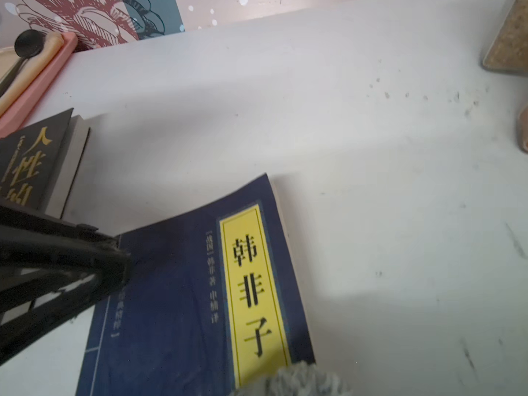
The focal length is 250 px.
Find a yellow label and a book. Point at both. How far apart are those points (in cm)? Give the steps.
Yellow label: pixel (258, 334), depth ≈ 10.1 cm
Book: pixel (202, 326), depth ≈ 11.4 cm
Gap in the image plane ≈ 2.7 cm
Depth gap = 11.4 − 10.1 = 1.3 cm
Straight-line distance = √(gap in the image plane² + depth gap²) = √(2.7² + 1.3²) = 3.0 cm
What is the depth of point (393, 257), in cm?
13.1
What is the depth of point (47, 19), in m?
0.363
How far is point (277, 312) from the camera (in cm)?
10.5
